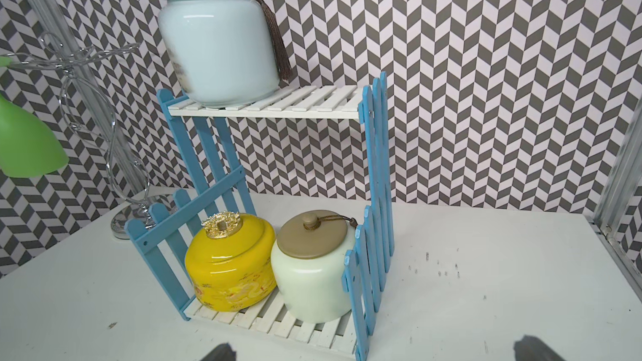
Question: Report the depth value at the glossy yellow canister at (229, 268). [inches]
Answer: It's about 15.0 inches away.

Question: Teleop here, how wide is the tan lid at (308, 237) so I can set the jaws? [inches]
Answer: I'd say 2.3 inches.

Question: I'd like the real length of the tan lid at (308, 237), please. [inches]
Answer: Best guess, 3.8 inches.

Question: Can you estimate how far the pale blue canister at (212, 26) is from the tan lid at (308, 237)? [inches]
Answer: ~10.0 inches

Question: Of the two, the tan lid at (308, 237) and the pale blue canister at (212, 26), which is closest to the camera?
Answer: The pale blue canister, by the look of it.

